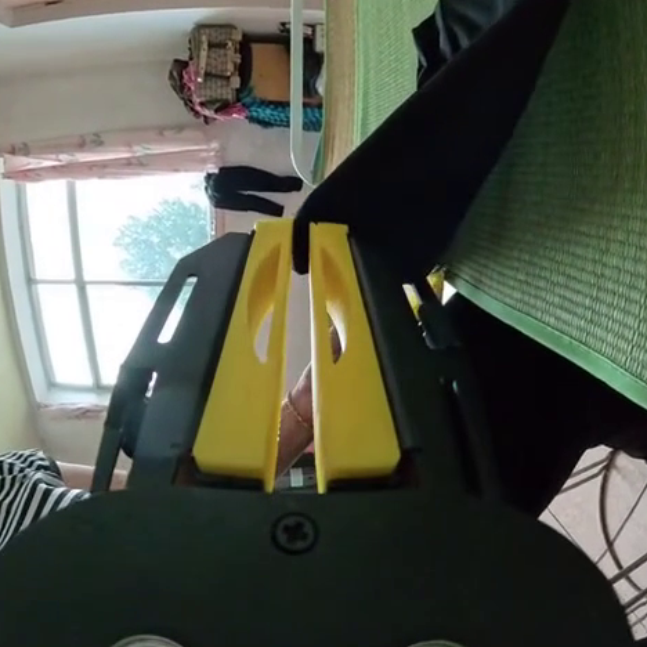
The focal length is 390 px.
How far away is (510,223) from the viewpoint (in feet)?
1.288

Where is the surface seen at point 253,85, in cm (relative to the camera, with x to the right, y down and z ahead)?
(-59.6, -201.4, 288.7)

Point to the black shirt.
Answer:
(491, 32)

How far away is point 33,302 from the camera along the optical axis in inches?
176.64

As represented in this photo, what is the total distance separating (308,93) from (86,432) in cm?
543.4

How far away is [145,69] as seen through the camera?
326.1 cm

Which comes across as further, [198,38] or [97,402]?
[97,402]

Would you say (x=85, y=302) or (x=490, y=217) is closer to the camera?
(x=490, y=217)

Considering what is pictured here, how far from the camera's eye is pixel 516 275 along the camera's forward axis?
0.393 meters

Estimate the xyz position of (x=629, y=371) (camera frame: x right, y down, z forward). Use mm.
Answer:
(236, 49, 256)

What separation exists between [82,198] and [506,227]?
193.62 inches

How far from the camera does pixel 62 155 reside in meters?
3.452

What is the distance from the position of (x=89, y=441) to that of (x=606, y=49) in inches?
258.12

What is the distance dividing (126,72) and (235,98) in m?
1.597

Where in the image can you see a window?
(100, 292)

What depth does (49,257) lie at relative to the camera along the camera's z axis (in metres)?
4.266

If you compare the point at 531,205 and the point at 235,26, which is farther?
the point at 235,26

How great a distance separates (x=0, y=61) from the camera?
2.498 metres

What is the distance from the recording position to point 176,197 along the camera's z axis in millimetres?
4106
